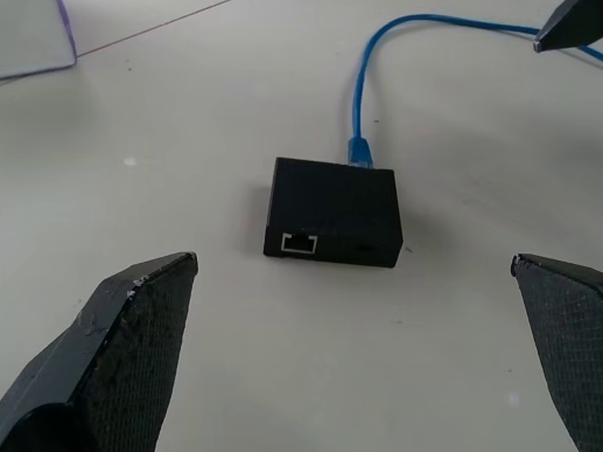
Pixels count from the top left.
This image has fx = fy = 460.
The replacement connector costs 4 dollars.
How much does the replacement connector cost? 4 dollars
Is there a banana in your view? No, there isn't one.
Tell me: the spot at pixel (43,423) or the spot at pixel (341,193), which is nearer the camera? Looks like the spot at pixel (43,423).
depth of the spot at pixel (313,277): 18.5 cm or so.
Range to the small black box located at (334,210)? 19.0 cm, roughly.
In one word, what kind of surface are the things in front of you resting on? Table
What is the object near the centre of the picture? It is a black box with a network-style port on its front.
